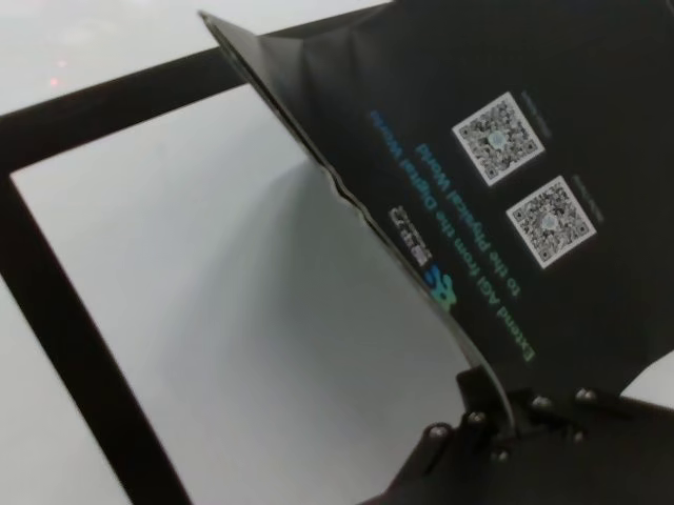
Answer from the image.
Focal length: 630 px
How far is the spot at (151, 256) from me, looking through this camera?
=> 207 mm.
Guess how far the spot at (80, 404) is from the lens.
=> 187 mm.
Please report the distance between the lens and the spot at (144, 392).
=> 197 mm.
